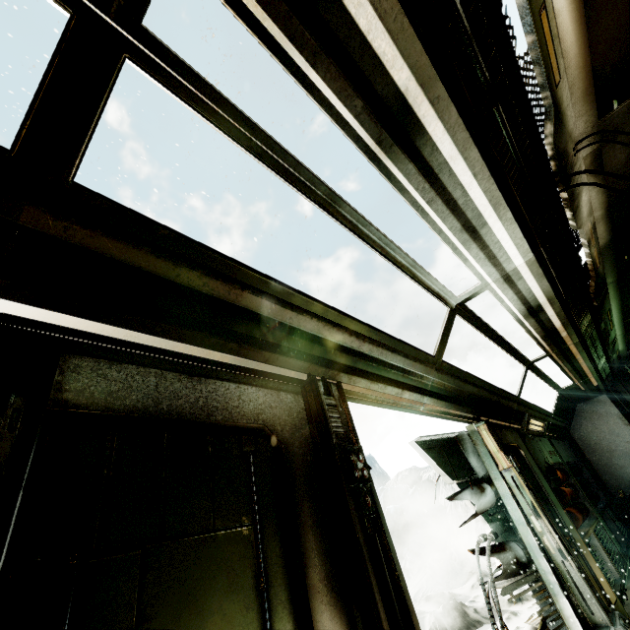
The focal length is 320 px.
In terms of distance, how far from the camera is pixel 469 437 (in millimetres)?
5051

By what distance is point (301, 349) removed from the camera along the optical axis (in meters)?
2.24

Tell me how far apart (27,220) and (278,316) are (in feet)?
4.16

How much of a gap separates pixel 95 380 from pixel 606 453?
13918 mm

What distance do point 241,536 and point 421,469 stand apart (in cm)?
2499

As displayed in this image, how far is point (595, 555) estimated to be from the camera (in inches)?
228

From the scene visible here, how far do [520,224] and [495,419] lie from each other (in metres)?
3.80

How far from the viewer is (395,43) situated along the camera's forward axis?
1550 millimetres

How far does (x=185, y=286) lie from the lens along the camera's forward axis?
5.40ft

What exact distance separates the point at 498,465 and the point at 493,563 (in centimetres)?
1146

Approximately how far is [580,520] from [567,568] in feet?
10.5

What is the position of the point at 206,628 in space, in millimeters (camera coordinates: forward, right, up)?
(1161, -401, -1156)

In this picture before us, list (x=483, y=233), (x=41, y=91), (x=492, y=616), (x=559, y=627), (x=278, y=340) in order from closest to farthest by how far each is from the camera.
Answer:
(x=41, y=91), (x=278, y=340), (x=483, y=233), (x=492, y=616), (x=559, y=627)

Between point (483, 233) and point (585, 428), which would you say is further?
point (585, 428)

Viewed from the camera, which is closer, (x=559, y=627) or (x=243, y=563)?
(x=243, y=563)

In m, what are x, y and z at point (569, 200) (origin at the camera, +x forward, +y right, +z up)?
(3.32, 2.68, 1.21)

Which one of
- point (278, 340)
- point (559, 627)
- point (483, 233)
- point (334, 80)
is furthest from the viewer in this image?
point (559, 627)

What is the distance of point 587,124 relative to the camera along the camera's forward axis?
2914mm

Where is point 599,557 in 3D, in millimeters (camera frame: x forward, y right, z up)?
(5812, 5258, -4477)

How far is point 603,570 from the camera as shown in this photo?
5.34 meters

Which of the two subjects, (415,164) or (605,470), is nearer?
(415,164)

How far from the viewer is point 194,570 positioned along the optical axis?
1235 millimetres

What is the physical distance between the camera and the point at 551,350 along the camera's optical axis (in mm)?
5742
